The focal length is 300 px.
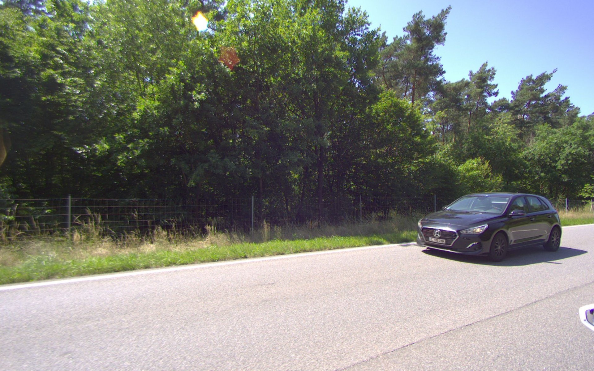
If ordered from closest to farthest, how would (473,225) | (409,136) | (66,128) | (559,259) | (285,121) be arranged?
(559,259)
(473,225)
(285,121)
(66,128)
(409,136)

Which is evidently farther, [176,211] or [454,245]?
[176,211]

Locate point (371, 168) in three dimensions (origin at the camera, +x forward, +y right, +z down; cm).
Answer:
(2404, 567, -148)

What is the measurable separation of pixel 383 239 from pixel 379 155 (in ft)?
47.8

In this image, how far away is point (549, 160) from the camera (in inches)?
1406

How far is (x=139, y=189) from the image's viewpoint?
532 inches

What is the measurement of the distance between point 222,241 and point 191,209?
19.4ft

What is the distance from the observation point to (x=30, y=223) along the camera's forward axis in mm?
11384

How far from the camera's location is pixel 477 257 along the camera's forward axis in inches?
265

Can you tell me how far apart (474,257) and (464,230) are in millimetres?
1237

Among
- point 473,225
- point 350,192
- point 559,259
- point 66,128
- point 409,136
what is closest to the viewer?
point 559,259

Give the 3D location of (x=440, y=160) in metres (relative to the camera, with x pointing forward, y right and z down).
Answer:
(21.99, 10.16, -1.90)

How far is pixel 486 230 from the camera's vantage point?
7.24 meters

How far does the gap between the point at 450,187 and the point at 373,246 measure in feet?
52.8

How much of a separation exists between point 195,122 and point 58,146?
7.09m

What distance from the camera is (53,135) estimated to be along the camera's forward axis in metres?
12.0

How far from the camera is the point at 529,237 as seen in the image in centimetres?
728

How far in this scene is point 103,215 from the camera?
495 inches

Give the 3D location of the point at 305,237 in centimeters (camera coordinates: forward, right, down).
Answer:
(957, 21, 151)

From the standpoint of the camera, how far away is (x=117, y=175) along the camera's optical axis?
12971 millimetres

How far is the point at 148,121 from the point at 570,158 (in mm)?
43012

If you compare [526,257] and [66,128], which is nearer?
[526,257]
